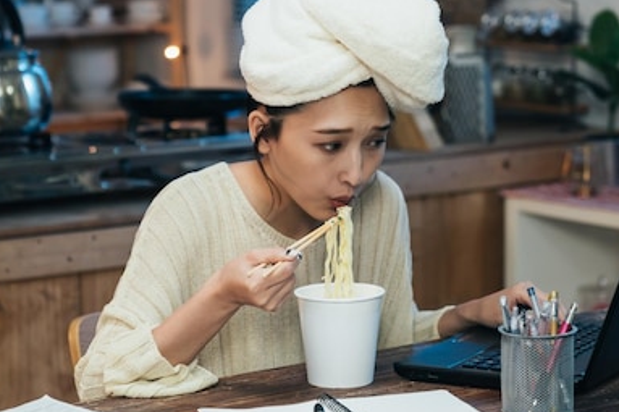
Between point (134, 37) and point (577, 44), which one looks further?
point (134, 37)

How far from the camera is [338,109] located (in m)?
2.14

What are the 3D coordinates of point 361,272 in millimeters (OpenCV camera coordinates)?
(86, 110, 2482)

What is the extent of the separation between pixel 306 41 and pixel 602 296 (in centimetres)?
220

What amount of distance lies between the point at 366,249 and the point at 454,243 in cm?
162

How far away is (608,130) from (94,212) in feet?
5.07

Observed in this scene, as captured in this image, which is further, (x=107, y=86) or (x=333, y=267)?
(x=107, y=86)

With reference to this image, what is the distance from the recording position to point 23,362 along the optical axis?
3364 mm

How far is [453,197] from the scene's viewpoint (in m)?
4.05

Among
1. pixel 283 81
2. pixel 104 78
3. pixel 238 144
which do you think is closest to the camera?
pixel 283 81

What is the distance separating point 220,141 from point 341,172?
65.1 inches

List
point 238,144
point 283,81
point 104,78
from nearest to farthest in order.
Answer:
point 283,81
point 238,144
point 104,78

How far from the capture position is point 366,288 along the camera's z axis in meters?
2.11

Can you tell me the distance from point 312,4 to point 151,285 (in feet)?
1.52

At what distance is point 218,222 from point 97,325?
0.26 meters

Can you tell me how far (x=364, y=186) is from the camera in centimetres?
227

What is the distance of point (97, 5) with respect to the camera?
230 inches

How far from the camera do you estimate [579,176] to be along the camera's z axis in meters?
3.95

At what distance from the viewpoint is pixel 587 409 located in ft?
6.29

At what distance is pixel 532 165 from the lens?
13.7ft

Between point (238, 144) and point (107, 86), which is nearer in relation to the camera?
point (238, 144)

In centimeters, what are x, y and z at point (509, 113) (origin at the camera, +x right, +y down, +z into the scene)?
(62, -29, 463)

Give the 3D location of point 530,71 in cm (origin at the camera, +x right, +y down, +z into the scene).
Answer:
(66, -40, 443)
